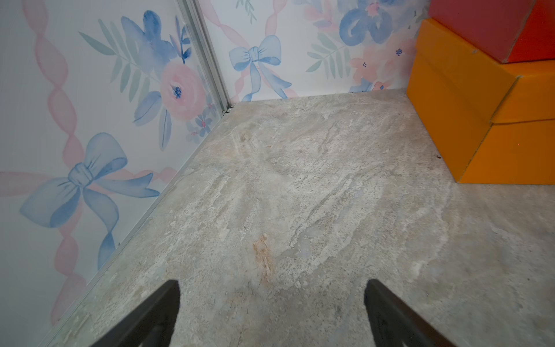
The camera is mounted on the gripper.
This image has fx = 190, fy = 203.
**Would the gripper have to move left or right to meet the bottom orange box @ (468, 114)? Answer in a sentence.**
Aligning the TCP with the bottom orange box @ (468, 114) requires a shift to the right.

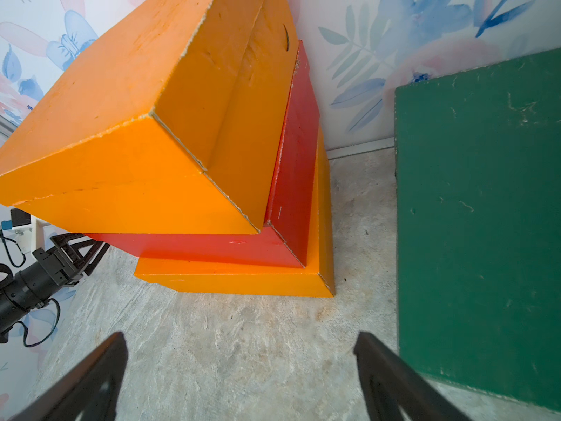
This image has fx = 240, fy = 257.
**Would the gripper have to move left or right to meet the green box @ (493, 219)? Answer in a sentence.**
Aligning the TCP with the green box @ (493, 219) requires a shift to the right.

